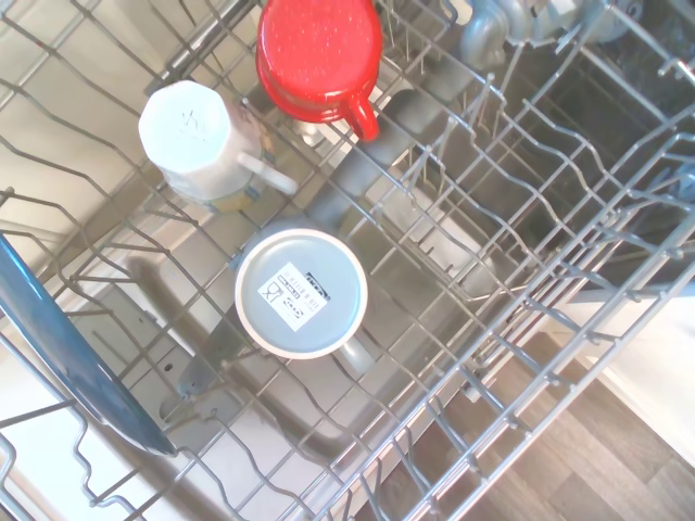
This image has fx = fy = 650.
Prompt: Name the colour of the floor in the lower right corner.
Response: Greyish brown

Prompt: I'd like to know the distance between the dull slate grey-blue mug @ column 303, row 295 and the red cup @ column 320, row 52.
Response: about 0.179 m

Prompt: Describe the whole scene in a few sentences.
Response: The view looks down into an open dishwasher with a metal wire rack. Three mugs sit upside down in the rack, one red, one white and one pale grey-blue, and a blue dish stands at the left edge. A wood-look floor shows at the lower right.

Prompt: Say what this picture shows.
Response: It shows a dishwasher rack holding a few upside-down mugs and a blue dish.

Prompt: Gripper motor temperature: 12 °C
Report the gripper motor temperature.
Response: 12 °C

